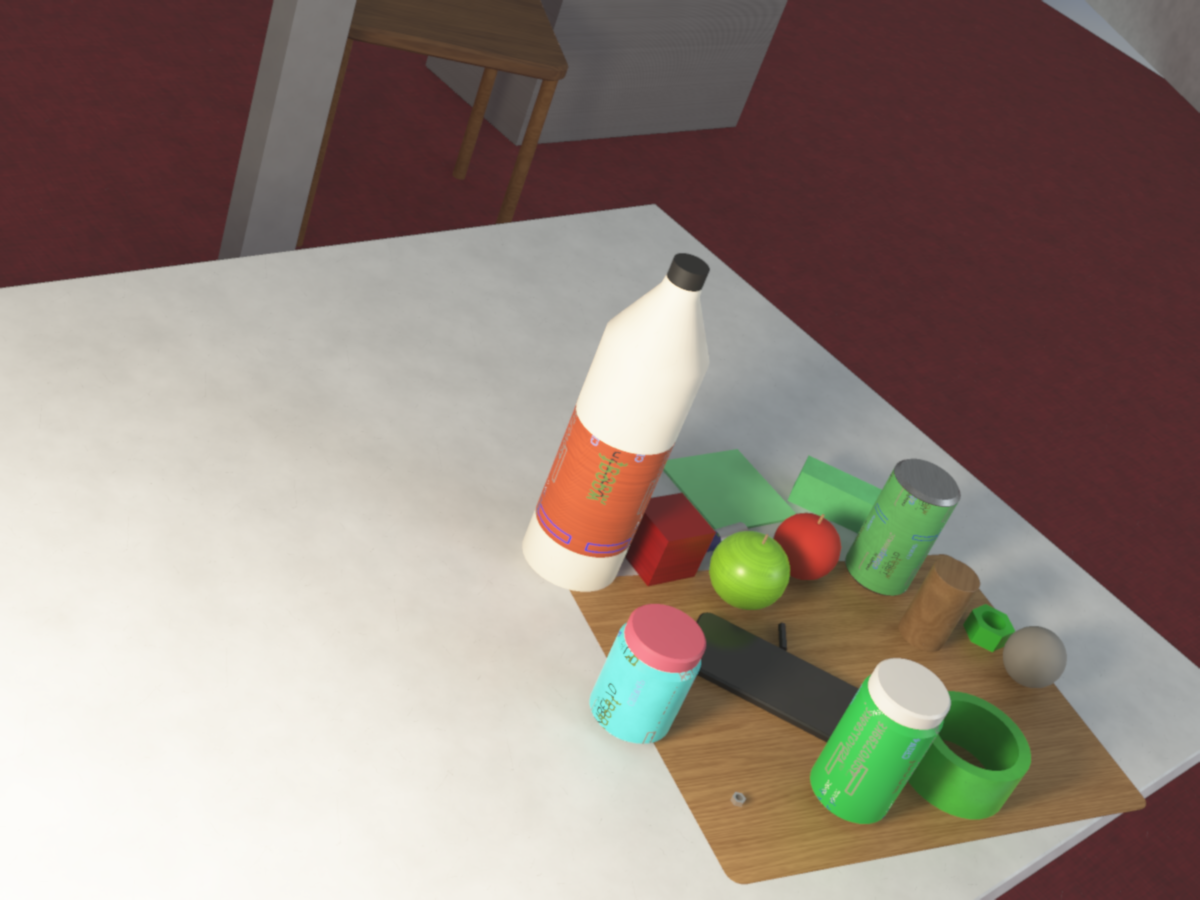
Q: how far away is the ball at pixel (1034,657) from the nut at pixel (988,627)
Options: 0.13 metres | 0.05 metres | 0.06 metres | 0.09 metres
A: 0.06 metres
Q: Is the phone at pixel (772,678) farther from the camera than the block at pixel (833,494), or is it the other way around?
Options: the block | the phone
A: the block
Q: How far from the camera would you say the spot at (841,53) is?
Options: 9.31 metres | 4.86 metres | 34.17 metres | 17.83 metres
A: 4.86 metres
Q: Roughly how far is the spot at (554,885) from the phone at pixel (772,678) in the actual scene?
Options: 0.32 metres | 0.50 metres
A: 0.32 metres
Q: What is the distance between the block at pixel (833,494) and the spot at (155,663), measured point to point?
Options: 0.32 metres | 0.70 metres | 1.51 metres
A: 0.70 metres
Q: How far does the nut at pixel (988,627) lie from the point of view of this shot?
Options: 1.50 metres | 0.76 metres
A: 1.50 metres
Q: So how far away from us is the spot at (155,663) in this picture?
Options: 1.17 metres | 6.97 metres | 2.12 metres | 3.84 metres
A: 1.17 metres
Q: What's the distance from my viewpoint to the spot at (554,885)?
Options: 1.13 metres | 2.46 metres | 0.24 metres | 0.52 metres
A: 1.13 metres
